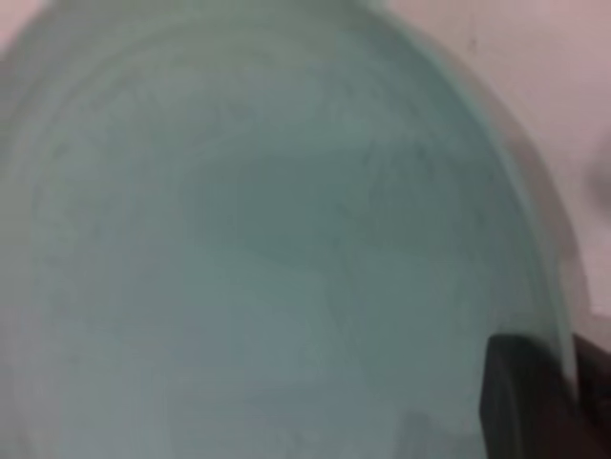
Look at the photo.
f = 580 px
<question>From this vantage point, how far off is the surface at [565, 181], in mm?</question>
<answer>136</answer>
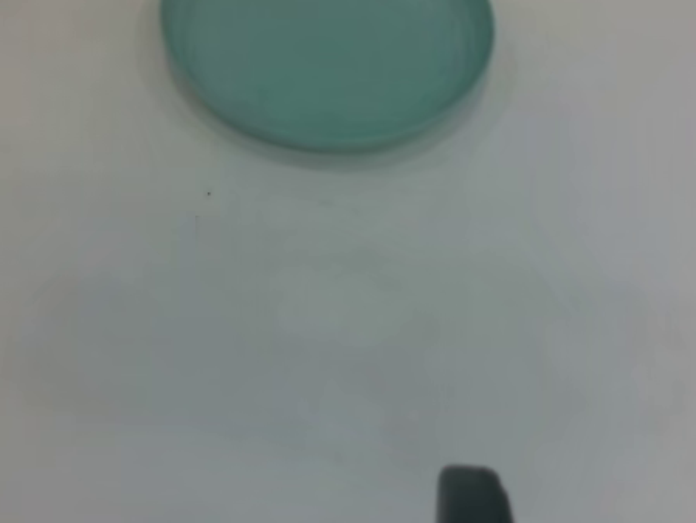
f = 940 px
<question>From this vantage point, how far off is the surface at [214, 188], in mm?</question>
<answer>528</answer>
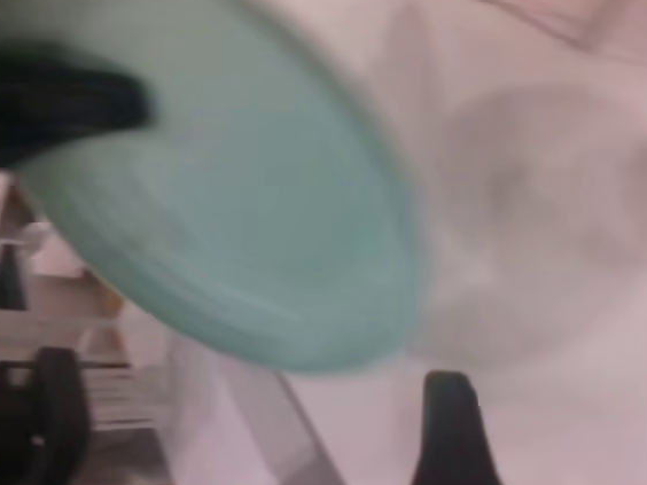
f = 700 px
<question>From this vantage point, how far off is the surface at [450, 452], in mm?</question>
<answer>97</answer>
